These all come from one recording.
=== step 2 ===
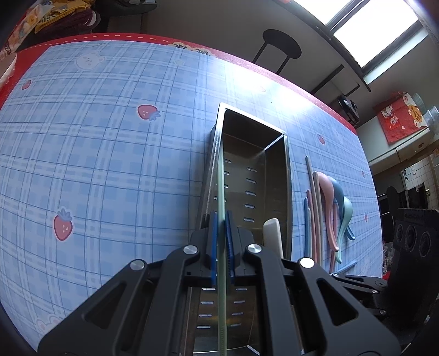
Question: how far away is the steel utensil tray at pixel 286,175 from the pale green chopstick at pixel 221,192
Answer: Approx. 88 mm

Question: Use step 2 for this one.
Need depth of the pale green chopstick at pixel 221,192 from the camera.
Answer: Approx. 132 mm

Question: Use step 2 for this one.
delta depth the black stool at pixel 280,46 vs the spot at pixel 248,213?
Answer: Approx. 505 mm

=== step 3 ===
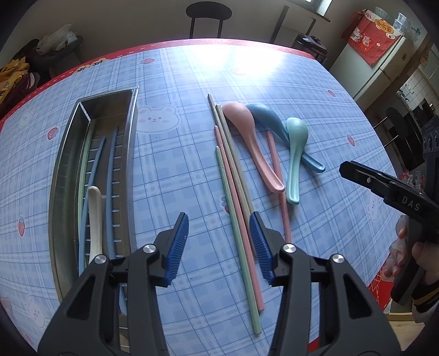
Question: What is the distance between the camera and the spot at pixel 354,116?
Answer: Approx. 322 mm

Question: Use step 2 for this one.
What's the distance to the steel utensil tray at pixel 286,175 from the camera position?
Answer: Approx. 178 mm

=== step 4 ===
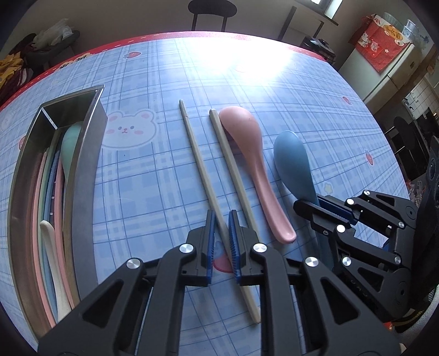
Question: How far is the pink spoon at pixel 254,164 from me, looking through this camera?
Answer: Approx. 146 mm

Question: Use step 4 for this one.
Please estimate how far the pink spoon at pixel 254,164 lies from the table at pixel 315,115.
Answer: Approx. 155 mm

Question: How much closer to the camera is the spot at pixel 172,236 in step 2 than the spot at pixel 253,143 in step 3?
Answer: 57 mm

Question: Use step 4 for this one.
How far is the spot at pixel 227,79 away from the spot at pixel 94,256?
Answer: Approx. 248 mm

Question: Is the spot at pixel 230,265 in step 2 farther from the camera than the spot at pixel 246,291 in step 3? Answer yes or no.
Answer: No

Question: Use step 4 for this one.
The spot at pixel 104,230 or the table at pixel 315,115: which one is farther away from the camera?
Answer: The table at pixel 315,115

